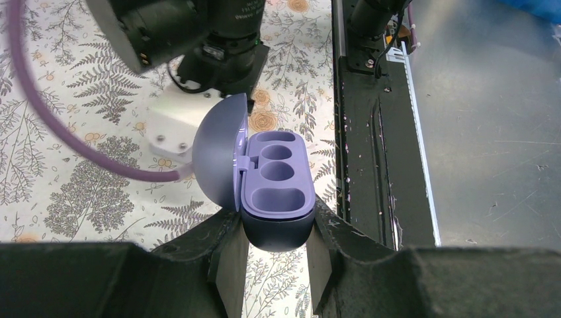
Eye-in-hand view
Which of pixel (400, 14) or pixel (517, 24) is the shorter distance from the camera? Return JSON.
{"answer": "pixel (400, 14)"}
What is the distance between the camera and pixel (213, 111), in millimetres? Return JSON.
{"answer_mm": 112}
At what distance from the camera does pixel (422, 164) appear, in millimetres? Return JSON.
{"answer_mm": 424}
distance camera pixel (163, 75)
Measure in millimetres. Return JSON.
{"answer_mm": 409}
Which one is less deep in the scene, pixel (406, 241) or pixel (194, 67)? Return JSON.
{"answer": "pixel (194, 67)"}
